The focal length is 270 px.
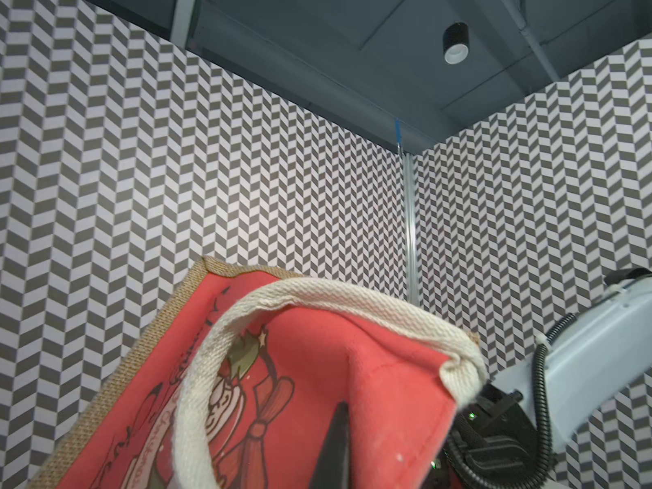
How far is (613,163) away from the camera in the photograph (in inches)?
22.74

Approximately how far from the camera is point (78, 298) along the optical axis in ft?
1.583

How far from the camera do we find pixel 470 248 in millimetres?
798

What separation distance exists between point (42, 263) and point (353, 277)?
67.7cm

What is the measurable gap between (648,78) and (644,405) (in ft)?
2.040

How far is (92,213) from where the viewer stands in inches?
20.16

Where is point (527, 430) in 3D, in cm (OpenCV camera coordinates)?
(17.0, 14.6, 21.4)

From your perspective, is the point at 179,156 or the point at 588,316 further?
the point at 179,156

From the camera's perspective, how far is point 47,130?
49.3 centimetres

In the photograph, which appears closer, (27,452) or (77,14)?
(27,452)

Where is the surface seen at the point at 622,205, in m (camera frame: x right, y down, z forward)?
(0.629, -0.080, 0.553)

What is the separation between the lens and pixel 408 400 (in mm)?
81

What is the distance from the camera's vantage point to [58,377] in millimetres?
451

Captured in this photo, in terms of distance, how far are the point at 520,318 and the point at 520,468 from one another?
1.902 ft

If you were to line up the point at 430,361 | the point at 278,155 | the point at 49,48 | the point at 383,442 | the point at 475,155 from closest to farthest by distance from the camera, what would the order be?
the point at 383,442 → the point at 430,361 → the point at 49,48 → the point at 278,155 → the point at 475,155

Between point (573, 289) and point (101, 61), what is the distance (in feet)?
3.503

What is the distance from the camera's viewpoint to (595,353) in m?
0.228
